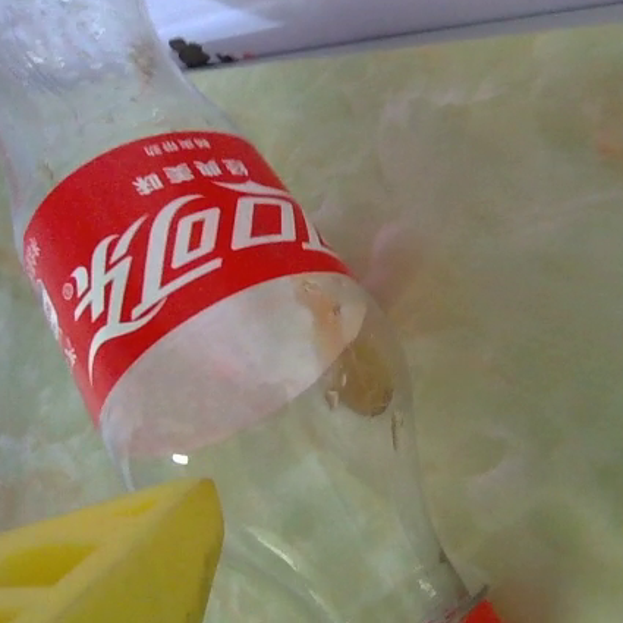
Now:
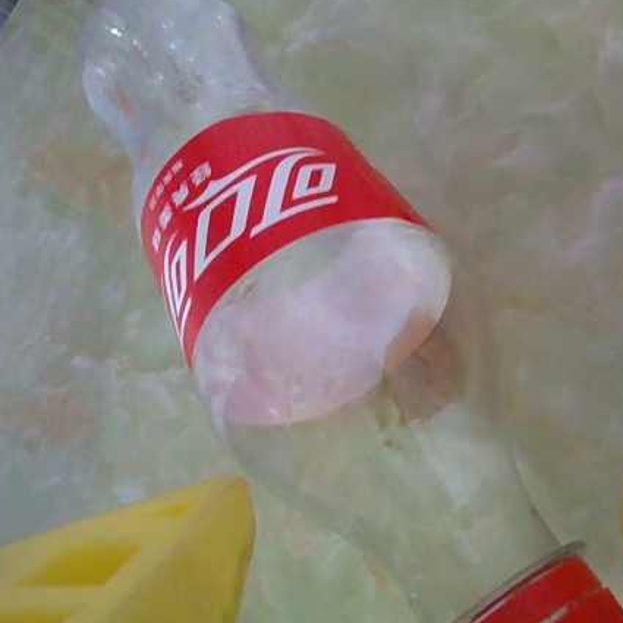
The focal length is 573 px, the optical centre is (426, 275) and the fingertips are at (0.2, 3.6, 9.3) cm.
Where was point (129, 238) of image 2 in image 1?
[43, 320]
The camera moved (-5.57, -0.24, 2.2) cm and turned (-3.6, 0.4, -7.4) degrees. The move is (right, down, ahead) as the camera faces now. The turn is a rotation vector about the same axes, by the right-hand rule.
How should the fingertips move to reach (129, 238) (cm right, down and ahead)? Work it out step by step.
In image 1: (43, 320)
Lens distortion: small
Corrected for the turn = (43, 320) rotated by (3.6, -0.4, 7.4) degrees = (37, 234)
Shift in x = 37 - 129 = -92 px
Pixels from centre = 37 - 426 = -389 px
Depth = (focal length * move right - pixels from centre * move ahead) / shift = (573 * (-5.57) - (-389) * 2.2) / (-92) = (-3191.61 - (-855.8)) / (-92) = -2335.81 / (-92) = 25.4 cm
Right of the camera = (x - centre x) * depth / focal length = (129 - 426) * 25.4 / 573 = -13.2 cm
Down from the camera = (y - centre y) * depth / focal length = (238 - 275) * 25.4 / 573 = -1.6 cm
Offset = (right, down, depth) - fingertips = (-13.2, -1.6, 25.4) - (0.2, 3.6, 9.3) = (-13.4, -5.2, 16.1) cm
Would closing now pinch that exact spot? no
